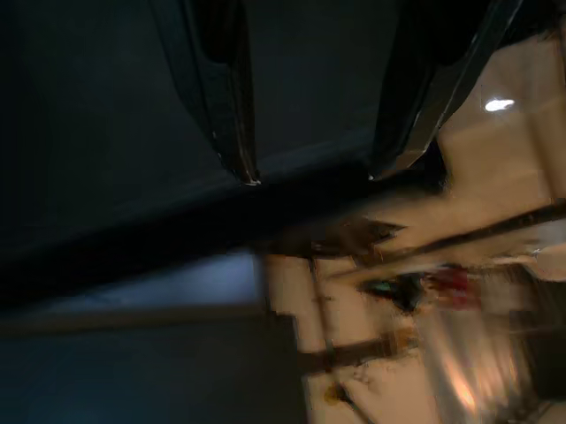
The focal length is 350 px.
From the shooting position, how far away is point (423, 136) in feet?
0.27

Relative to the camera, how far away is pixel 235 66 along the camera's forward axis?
66 mm

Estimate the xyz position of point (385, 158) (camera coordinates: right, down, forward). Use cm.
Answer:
(2.8, -1.6, 9.6)

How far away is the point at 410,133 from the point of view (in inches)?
3.20

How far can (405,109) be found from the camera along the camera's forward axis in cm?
7.8

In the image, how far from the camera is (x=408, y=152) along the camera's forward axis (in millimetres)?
87

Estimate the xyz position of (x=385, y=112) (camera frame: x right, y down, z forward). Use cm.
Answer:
(2.7, -2.8, 9.1)

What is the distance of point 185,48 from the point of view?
6.4 cm

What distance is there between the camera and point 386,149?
0.09 meters

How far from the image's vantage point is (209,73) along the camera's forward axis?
0.07 meters

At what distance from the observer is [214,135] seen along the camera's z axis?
0.266ft

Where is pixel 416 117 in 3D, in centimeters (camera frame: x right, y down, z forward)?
(3.0, -2.2, 7.7)
